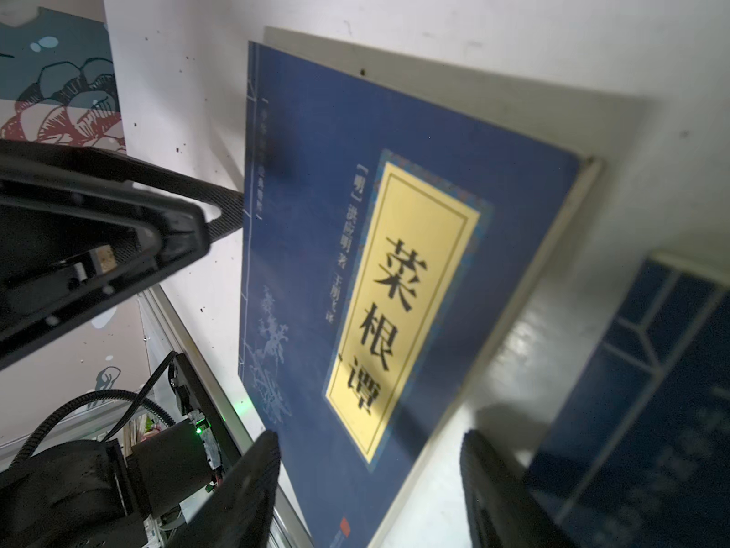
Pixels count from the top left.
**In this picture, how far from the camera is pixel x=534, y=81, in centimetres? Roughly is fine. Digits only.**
6

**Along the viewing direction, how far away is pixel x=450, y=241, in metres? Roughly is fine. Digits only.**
0.07

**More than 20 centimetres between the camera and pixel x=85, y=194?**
No.

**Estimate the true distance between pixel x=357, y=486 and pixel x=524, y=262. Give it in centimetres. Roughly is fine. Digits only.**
11

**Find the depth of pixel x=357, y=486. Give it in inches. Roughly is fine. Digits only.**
5

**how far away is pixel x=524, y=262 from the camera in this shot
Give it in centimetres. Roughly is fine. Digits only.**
6

